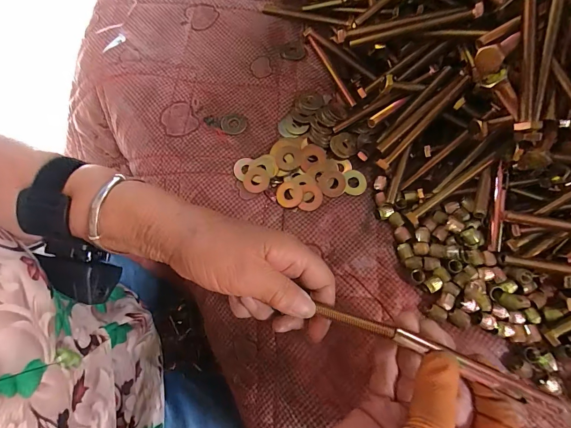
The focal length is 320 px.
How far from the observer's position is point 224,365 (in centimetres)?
28.6

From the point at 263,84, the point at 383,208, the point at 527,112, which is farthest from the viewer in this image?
the point at 263,84

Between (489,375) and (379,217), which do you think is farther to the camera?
(379,217)

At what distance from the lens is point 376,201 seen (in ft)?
0.95

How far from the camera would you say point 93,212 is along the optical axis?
0.21 meters

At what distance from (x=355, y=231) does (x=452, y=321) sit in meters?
0.10

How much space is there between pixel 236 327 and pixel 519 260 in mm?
242

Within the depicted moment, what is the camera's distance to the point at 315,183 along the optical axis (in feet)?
0.95

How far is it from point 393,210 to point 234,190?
0.14 meters

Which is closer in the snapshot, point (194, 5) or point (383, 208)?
point (383, 208)

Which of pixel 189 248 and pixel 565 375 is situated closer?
pixel 189 248

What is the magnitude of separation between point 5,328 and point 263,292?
0.477 ft

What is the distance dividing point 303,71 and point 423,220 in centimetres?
19.5

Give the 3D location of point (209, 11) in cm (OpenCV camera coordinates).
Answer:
(-8.4, -22.5, 35.6)

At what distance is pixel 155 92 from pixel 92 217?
0.545 ft

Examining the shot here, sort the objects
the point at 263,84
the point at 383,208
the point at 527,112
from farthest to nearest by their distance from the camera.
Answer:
the point at 263,84 > the point at 383,208 > the point at 527,112

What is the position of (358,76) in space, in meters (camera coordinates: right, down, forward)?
(0.075, -0.141, 0.329)

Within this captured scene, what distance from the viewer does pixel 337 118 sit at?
31.5 centimetres

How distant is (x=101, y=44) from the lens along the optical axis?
0.35 m

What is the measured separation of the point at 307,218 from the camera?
0.28 m

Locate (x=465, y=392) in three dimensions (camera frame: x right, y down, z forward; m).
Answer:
(0.106, 0.104, 0.185)

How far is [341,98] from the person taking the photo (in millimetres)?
329

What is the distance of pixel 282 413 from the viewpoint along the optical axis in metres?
0.25
